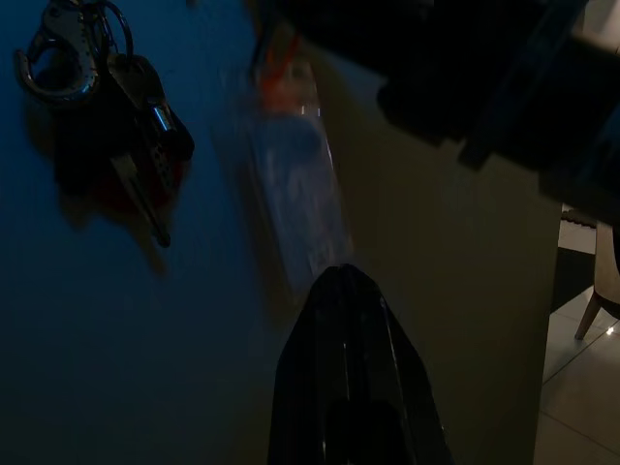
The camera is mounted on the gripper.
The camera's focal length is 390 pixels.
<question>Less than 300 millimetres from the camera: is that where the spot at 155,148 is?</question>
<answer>yes</answer>
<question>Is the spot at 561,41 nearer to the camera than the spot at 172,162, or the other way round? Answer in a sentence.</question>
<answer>That's the spot at 561,41.</answer>
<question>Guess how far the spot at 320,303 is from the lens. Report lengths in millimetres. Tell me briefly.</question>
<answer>Close to 92 millimetres.</answer>
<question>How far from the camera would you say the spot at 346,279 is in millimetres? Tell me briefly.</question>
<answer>Looks like 100 millimetres.</answer>
